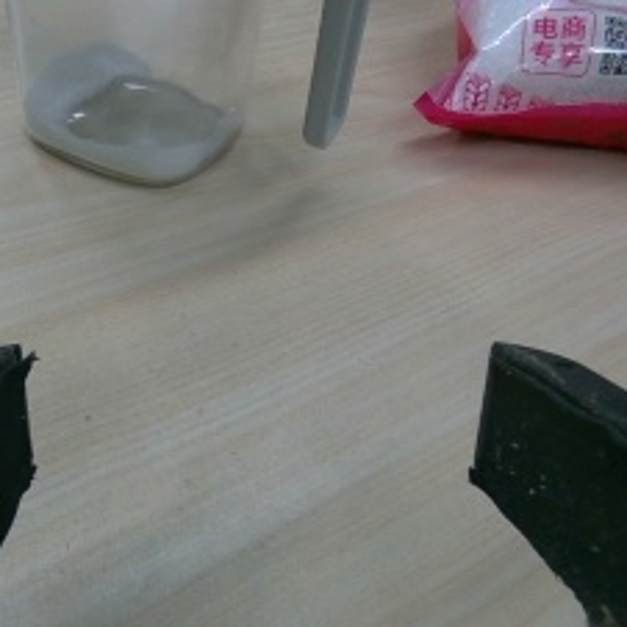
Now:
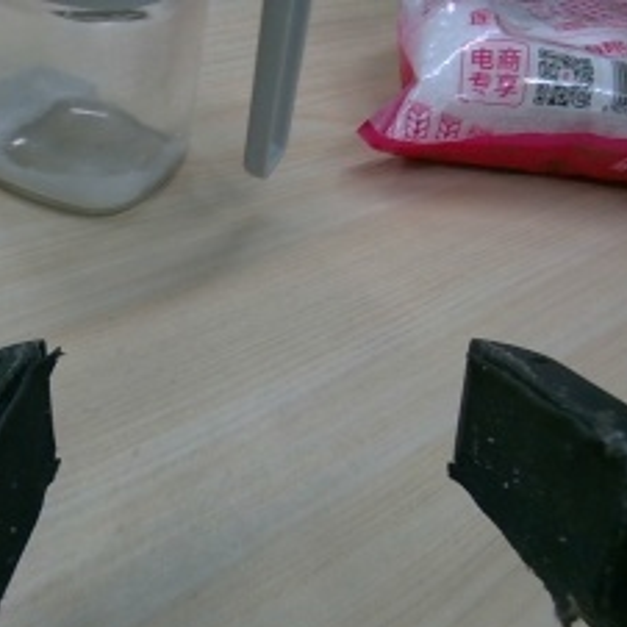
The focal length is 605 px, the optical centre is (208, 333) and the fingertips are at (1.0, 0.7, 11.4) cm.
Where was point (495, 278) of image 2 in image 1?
[556, 251]
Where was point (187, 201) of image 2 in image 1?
[244, 173]
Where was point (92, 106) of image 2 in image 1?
[149, 82]
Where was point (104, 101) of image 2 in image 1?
[160, 77]
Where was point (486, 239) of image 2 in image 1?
[547, 212]
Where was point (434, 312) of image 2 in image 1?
[492, 283]
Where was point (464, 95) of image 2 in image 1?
[526, 66]
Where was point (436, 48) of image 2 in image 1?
[497, 18]
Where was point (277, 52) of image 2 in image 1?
[341, 24]
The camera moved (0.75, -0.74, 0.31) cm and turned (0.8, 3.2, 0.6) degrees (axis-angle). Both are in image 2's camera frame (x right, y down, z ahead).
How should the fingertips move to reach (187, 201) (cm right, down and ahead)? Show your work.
Match in image 1: (244, 173)
Lens distortion: small
Corrected for the turn = (244, 173) rotated by (-0.8, -3.2, -0.6) degrees = (208, 182)
Shift in x = 208 - 187 = 21 px
Pixels from centre = 208 - 208 = 0 px
Depth = (focal length * move right - pixels from centre * move ahead) / shift = (605 * 0.75 - 0 * 0.31) / 21 = (453.75 - 0) / 21 = 453.75 / 21 = 21.6 cm
Right of the camera = (x - centre x) * depth / focal length = (187 - 208) * 21.6 / 605 = -0.7 cm
Down from the camera = (y - centre y) * depth / focal length = (201 - 333) * 21.6 / 605 = -4.7 cm
From the fingertips = (right, down, depth) - fingertips = (-0.7, -4.7, 21.6) - (1.0, 0.7, 11.4) = (-1.7, -5.4, 10.2) cm
Between the fingers? no
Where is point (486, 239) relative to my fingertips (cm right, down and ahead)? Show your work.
Match in image 1: (547, 212)
Lens distortion: small
Corrected for the turn = (547, 212) rotated by (-0.8, -3.2, -0.6) degrees = (502, 221)
Shift in y = 221 - 239 = -18 px
Pixels from centre = 221 - 333 = -112 px
Depth = (focal length * move down - pixels from centre * move ahead) / shift = (605 * (-0.74) - (-112) * 0.31) / (-18) = (-447.7 - (-34.72)) / (-18) = -412.98 / (-18) = 22.9 cm
Right of the camera = (x - centre x) * depth / focal length = (486 - 208) * 22.9 / 605 = 10.5 cm
Down from the camera = (y - centre y) * depth / focal length = (239 - 333) * 22.9 / 605 = -3.6 cm
From the fingertips = (right, down, depth) - fingertips = (10.5, -3.6, 22.9) - (1.0, 0.7, 11.4) = (9.5, -4.3, 11.5) cm
Between the fingers? no
